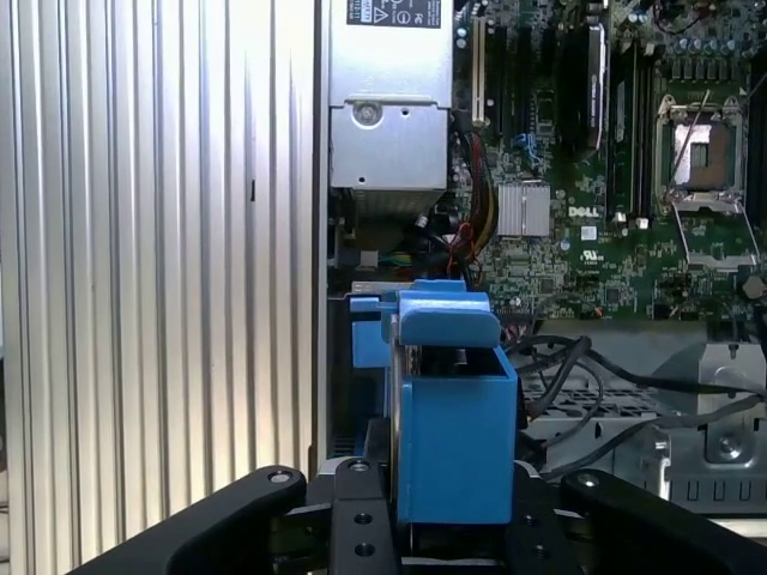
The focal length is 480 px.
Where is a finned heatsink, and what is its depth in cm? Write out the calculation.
Location: (524, 210)
Edge pixels: (523, 183), (523, 235)
Size in pixels = 235 - 183 = 52 px
True size ≈ 4.3 cm
Distance = focal length * true size / size in pixels = 480 * 4.3 / 52 = 39.7 cm
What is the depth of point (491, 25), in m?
0.390
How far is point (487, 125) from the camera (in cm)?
39.6
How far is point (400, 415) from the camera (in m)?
0.092
